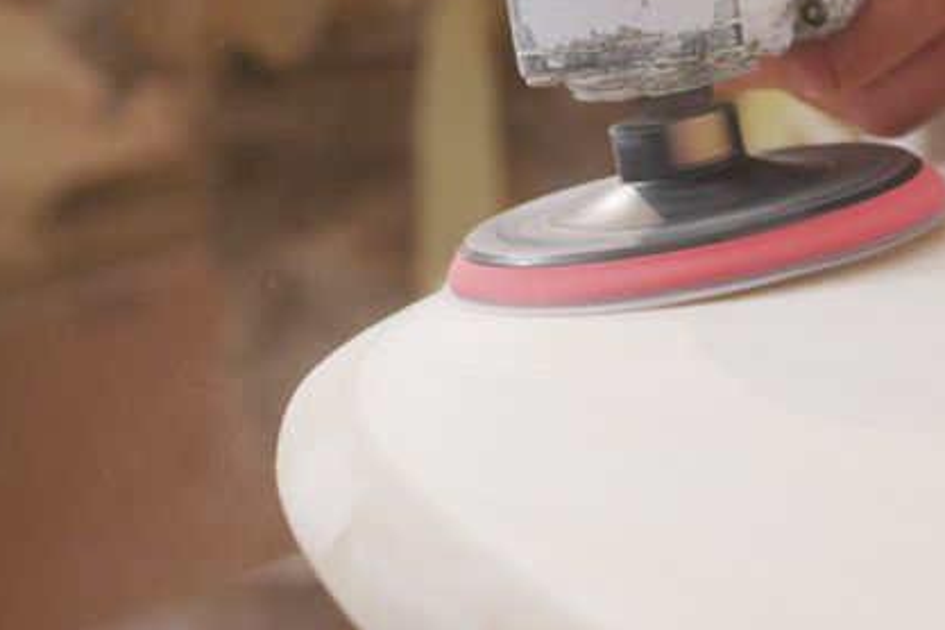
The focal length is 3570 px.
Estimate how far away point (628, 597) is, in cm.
70.9
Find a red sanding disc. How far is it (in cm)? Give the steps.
Pixel: (714, 257)
Edges: (454, 291), (943, 214)
Span in the image = √((943 - 454)² + (291 - 214)²) = 495 px
Actual span ≈ 12.1 cm
Distance = focal length · actual span / span in the image = 3570 · 12.1 / 495 = 87.3 cm
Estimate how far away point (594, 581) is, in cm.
71.5
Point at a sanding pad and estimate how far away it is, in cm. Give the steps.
Pixel: (699, 218)
Edges: (449, 268), (939, 180)
Span in the image = √((939 - 449)² + (268 - 180)²) = 498 px
Actual span ≈ 12.5 cm
Distance = focal length · actual span / span in the image = 3570 · 12.5 / 498 = 89.6 cm
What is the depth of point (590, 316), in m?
0.861
